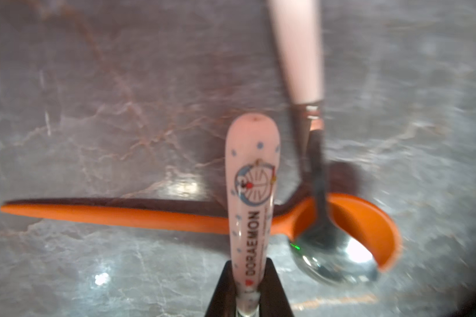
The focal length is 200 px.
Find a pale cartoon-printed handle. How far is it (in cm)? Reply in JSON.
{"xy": [245, 221], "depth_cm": 6.0}
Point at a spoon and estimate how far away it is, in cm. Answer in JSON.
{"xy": [330, 255], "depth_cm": 8.3}
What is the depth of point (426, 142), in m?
0.084
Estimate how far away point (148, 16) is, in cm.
6.8
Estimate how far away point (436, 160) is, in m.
0.087
